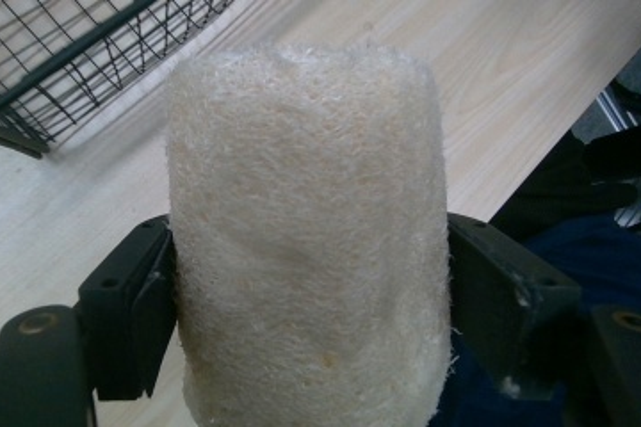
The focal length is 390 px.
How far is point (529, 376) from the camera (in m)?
0.069
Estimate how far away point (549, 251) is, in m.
0.319
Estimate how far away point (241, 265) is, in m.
0.072
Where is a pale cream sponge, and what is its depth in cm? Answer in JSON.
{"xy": [307, 182], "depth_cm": 6.7}
